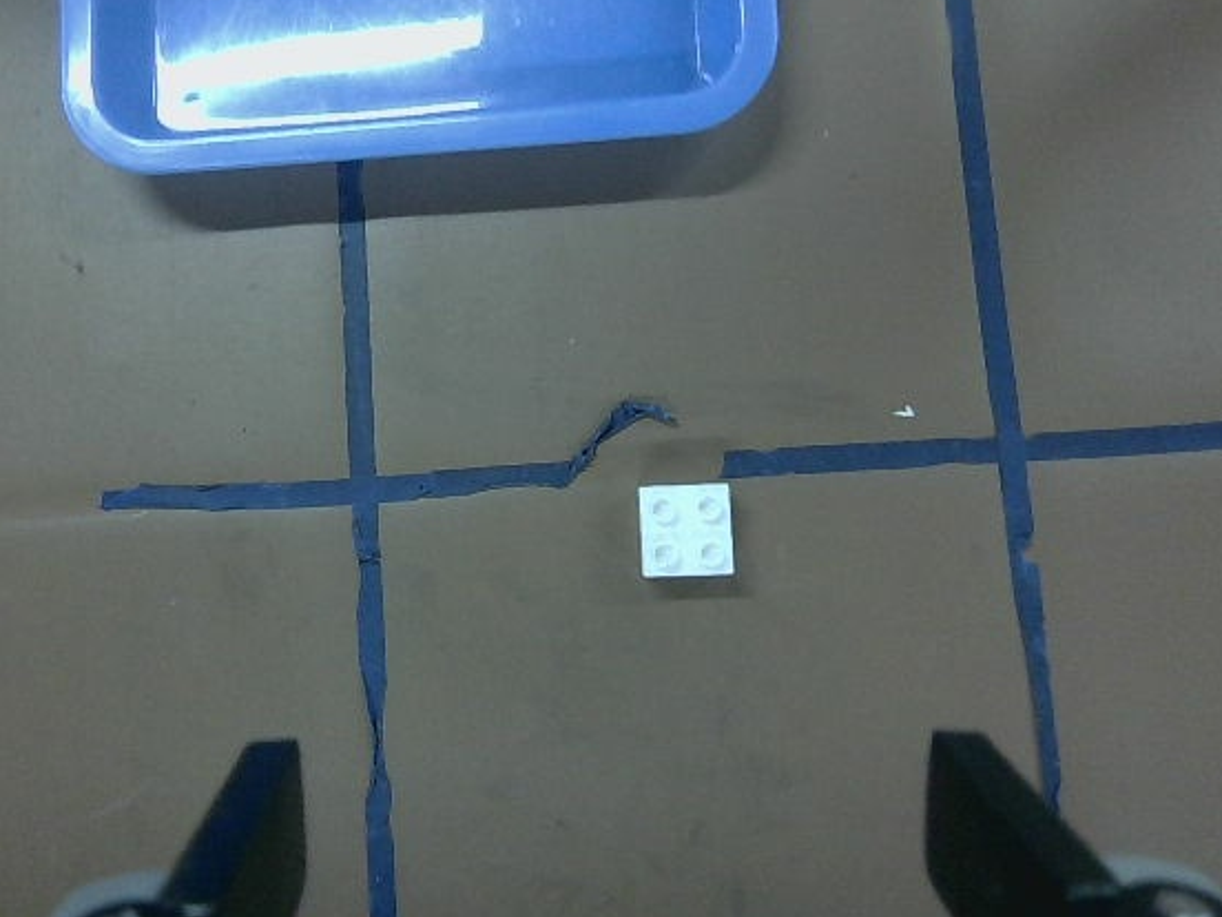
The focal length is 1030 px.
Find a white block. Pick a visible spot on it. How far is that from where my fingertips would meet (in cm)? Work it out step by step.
Where the fingertips would meet: pixel (609, 760), depth ~ 16.0 cm
White block: pixel (685, 521), depth ~ 35.9 cm
Forward = object depth - fingertip depth = 35.9 - 16.0 = 19.9 cm
Right of the fingertips ~ 4.1 cm
Down from the fingertips ~ -1.2 cm
Total distance = sqrt(forward**2 + right**2 + down**2) = sqrt(19.9**2 + 4.1**2 + (-1.2)**2) = 20.4 cm
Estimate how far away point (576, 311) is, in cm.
39.0
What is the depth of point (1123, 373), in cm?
37.3
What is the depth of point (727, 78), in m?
0.36
